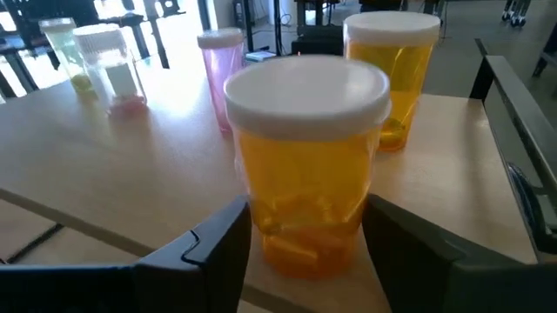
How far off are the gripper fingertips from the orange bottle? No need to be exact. Approx. 4 cm.
